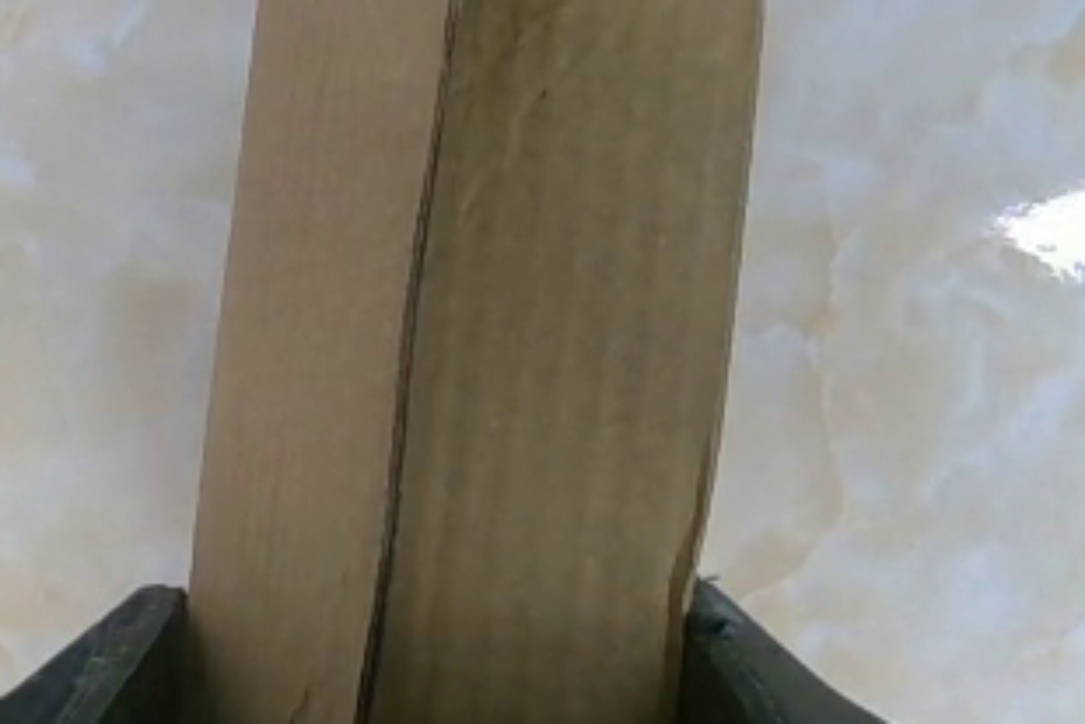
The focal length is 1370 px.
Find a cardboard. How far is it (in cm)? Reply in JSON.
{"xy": [509, 22], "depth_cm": 12.3}
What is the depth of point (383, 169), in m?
0.100
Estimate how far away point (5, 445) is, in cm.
24.0
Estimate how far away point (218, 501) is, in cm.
12.8
